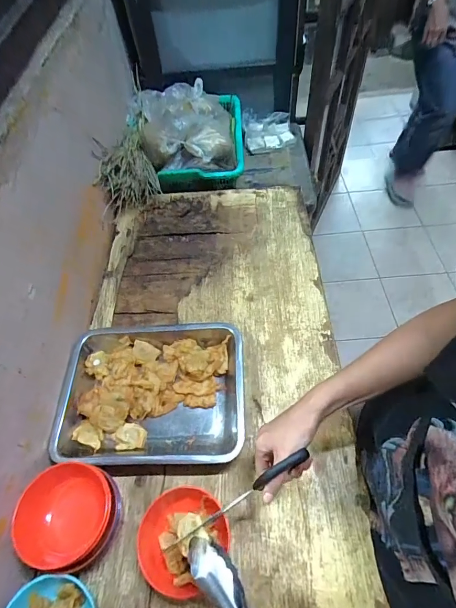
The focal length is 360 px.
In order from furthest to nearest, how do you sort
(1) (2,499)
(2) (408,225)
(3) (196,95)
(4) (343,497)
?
(2) (408,225) > (3) (196,95) > (4) (343,497) > (1) (2,499)

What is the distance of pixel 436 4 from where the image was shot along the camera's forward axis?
47.52 inches

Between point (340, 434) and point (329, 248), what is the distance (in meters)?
1.25

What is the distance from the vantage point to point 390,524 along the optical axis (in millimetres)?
371

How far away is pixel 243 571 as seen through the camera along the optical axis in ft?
1.47

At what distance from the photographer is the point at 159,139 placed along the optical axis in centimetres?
82.5

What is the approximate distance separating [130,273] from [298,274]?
340mm

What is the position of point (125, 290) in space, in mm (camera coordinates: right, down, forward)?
(-204, -27, 711)

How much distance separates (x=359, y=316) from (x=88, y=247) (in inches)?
42.54

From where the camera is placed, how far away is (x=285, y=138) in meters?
1.04

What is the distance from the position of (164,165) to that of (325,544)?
774 mm

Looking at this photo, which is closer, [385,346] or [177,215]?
[385,346]

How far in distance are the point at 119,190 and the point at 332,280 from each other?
1.04 meters

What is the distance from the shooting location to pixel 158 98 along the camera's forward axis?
38.00 inches

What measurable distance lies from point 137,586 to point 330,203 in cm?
178.4

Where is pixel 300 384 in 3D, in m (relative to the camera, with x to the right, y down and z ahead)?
(0.117, 0.131, 0.579)

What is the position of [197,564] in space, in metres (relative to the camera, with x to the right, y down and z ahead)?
(-0.033, 0.277, 0.381)

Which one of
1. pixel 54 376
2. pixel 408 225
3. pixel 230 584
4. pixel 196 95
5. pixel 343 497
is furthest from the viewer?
pixel 408 225

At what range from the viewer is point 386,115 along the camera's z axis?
242.9 centimetres

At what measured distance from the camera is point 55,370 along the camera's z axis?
1.769 ft

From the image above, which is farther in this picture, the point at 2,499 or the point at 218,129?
the point at 218,129

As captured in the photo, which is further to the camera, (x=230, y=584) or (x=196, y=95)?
(x=196, y=95)

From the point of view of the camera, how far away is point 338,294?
4.960ft
